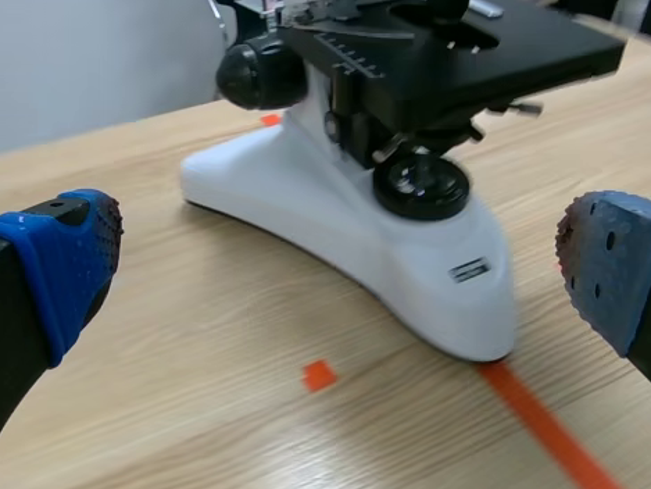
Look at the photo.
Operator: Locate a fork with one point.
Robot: No fork visible.
